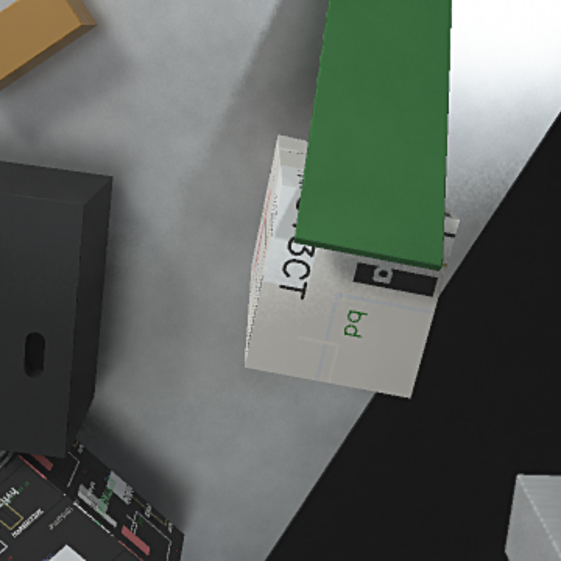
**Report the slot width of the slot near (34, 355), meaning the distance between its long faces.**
0.4 inches

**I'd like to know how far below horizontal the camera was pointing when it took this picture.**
73°

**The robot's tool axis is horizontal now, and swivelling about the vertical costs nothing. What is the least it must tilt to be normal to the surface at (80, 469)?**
0°

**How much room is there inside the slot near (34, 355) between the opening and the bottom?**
0.4 inches

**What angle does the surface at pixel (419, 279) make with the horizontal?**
0°

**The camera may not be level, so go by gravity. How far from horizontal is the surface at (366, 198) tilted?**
47°

